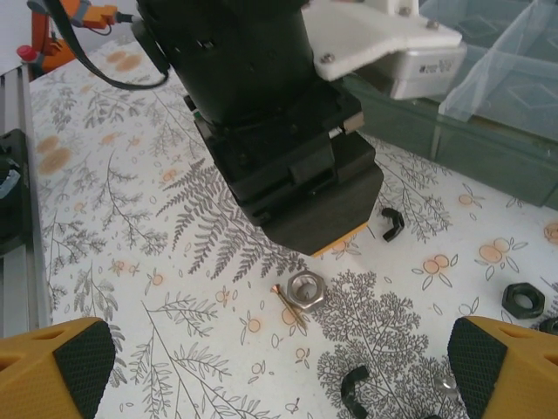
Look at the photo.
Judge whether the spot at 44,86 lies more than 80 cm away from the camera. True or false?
false
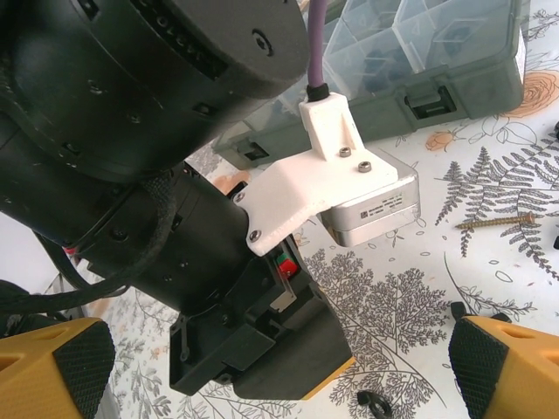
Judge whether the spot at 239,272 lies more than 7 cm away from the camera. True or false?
true
